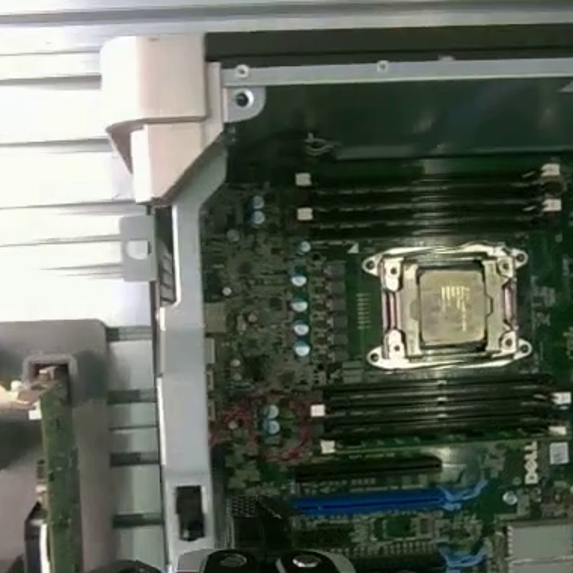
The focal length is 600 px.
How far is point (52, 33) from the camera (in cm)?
36.7
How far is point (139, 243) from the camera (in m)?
0.221
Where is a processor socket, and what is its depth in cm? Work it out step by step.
Pixel: (448, 294)
Edge pixels: (384, 309), (515, 303)
Size in pixels = √((515 − 384)² + (309 − 303)²) = 131 px
Real size ≈ 8.0 cm
Depth = focal length × real size / size in pixels = 600 × 8.0 / 131 = 36.6 cm
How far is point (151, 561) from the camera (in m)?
0.382
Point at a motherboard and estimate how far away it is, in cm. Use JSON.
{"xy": [415, 317], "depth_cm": 35.6}
